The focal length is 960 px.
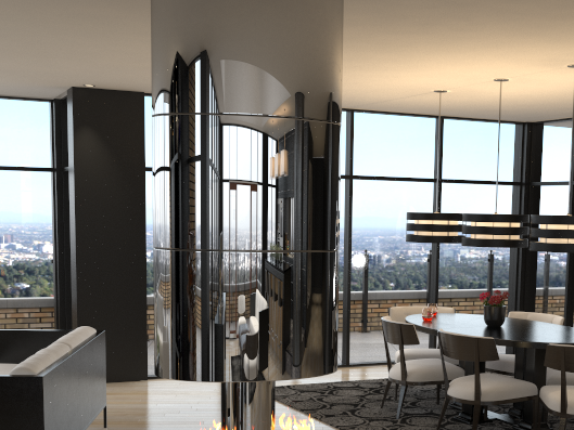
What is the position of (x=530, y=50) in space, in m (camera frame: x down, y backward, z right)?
(-1.07, -6.33, 1.58)

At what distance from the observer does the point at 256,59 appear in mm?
4314

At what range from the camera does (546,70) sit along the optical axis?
7175 millimetres

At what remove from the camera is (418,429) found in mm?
7169

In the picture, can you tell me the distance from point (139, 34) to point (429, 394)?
13.8 feet

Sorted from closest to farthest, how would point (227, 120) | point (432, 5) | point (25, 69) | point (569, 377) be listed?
1. point (227, 120)
2. point (432, 5)
3. point (569, 377)
4. point (25, 69)

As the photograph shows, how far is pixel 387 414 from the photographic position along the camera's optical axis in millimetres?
7712

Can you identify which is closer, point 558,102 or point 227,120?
point 227,120

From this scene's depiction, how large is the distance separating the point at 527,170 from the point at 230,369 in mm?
7478

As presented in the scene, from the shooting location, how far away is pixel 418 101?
30.7 ft

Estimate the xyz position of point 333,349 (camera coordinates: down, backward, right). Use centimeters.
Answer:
(64, -457, 22)

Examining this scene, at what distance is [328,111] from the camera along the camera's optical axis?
4498 millimetres

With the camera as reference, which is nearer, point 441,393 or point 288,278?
point 288,278

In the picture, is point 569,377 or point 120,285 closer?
point 569,377

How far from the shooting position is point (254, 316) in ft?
14.2

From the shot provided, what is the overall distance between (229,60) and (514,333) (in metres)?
3.86

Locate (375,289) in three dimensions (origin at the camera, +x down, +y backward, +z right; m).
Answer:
(0.81, -10.42, 0.97)

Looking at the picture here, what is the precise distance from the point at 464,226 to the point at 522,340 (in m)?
1.22

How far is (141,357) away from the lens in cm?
931

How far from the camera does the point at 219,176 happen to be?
4.30 meters

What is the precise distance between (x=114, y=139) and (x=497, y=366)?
4093 millimetres

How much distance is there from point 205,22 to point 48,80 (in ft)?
15.6

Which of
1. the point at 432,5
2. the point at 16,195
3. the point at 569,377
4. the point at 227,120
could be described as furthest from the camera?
the point at 16,195
